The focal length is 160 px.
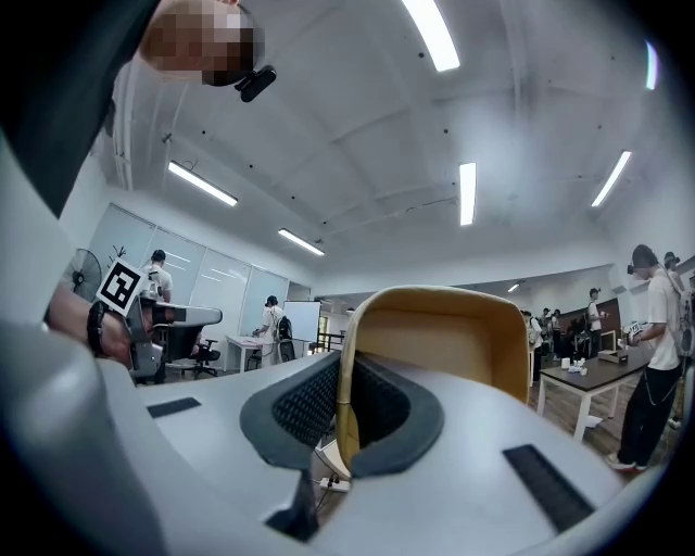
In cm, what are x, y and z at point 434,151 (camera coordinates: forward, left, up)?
(209.1, -137.3, 197.9)

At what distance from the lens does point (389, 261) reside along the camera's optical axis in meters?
4.331

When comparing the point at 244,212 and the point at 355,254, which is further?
the point at 355,254

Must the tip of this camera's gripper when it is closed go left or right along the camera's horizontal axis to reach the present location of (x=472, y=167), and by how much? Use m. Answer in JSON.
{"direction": "right", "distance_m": 1.386}

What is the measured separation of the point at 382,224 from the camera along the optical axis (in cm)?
416.5

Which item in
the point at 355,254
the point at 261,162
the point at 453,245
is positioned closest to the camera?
the point at 261,162

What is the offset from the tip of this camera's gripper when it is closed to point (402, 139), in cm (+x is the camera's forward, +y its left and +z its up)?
(193.6, -82.5, 213.8)

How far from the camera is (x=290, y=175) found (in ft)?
9.439

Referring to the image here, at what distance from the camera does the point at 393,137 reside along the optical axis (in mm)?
2036

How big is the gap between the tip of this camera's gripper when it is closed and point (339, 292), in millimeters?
4734

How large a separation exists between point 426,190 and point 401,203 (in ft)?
2.064

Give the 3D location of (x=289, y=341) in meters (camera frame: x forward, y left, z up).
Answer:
(2.382, 0.929, -1.037)

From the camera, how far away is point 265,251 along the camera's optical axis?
4.075 m

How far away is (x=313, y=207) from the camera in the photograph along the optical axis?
378.2cm

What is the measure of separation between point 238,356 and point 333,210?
407.6 centimetres

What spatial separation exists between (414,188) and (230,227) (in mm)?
4136

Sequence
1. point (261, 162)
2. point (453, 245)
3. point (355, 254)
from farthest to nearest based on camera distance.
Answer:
point (355, 254) > point (453, 245) > point (261, 162)

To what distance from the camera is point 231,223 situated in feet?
10.949

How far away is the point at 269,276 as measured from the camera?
4135 millimetres

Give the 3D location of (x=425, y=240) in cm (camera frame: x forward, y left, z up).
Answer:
(396.3, -195.6, 89.0)

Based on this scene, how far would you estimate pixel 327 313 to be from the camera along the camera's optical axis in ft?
23.512

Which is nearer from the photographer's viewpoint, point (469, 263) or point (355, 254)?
point (469, 263)

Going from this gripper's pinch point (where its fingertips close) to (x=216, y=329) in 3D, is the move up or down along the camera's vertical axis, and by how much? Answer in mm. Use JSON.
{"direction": "down", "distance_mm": 1108}

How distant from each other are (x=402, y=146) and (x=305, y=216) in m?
2.655

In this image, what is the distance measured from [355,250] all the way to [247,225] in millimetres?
3097

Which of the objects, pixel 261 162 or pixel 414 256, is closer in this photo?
pixel 261 162

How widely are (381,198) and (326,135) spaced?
170.0cm
